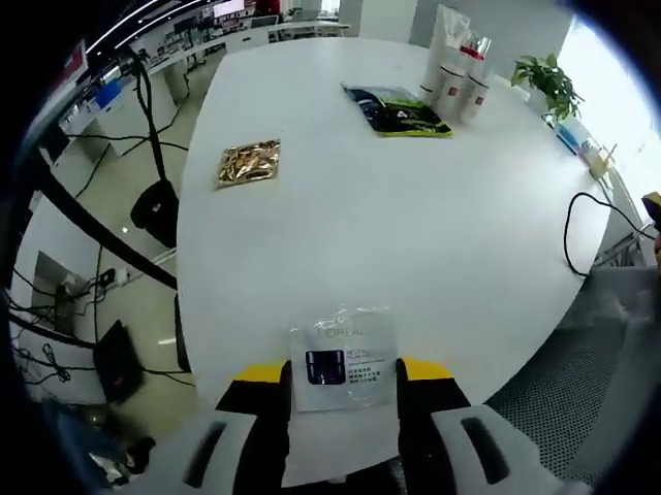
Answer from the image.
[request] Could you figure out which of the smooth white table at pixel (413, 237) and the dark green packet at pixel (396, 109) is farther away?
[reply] the dark green packet
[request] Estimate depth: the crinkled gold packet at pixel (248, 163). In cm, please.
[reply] about 18.6 cm
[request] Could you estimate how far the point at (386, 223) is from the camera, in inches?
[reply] about 6.6 in
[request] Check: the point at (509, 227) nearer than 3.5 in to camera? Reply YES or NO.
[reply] NO
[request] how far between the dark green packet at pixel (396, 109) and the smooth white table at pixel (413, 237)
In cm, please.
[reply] about 20.2 cm
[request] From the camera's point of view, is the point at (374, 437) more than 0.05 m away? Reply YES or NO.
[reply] YES
